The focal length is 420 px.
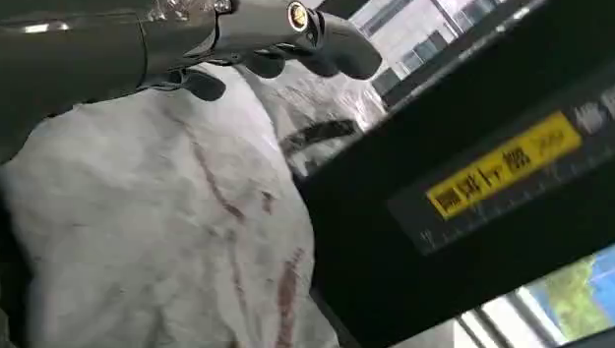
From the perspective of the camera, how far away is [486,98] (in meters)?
0.223

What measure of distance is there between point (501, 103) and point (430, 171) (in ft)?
0.161

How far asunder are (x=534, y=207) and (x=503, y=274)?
0.127 feet

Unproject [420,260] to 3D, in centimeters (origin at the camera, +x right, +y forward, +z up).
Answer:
(6.3, 24.2, -4.8)

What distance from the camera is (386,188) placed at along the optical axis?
24.5 cm

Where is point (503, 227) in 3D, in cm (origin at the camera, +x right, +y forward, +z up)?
(10.1, 22.6, -2.8)

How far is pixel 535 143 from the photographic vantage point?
0.710 ft

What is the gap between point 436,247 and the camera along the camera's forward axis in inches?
9.40

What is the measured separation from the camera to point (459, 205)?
232 millimetres

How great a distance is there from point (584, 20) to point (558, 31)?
0.44 inches

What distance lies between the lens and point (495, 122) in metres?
0.223

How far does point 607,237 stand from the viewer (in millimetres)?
211

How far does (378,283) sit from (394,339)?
0.034m

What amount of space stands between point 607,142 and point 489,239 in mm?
71

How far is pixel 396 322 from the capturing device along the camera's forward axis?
0.823 ft

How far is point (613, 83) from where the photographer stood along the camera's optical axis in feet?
0.666

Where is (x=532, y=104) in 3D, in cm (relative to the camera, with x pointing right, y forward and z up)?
(11.1, 21.6, 3.5)

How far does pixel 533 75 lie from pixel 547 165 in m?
0.045
